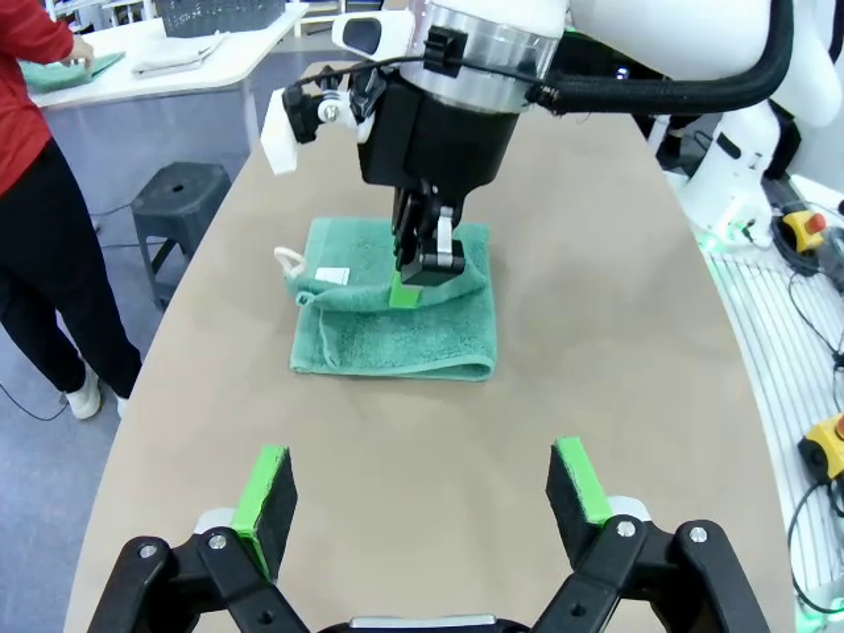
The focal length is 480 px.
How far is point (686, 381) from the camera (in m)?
0.414
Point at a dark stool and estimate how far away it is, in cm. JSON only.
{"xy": [178, 198], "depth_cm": 123.3}
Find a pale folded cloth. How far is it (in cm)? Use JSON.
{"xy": [173, 54], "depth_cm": 85.8}
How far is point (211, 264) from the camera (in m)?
0.467
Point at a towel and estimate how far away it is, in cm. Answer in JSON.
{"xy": [397, 323], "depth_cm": 42.9}
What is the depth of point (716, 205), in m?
0.732
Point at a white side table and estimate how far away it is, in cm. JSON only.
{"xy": [252, 54], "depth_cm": 86.5}
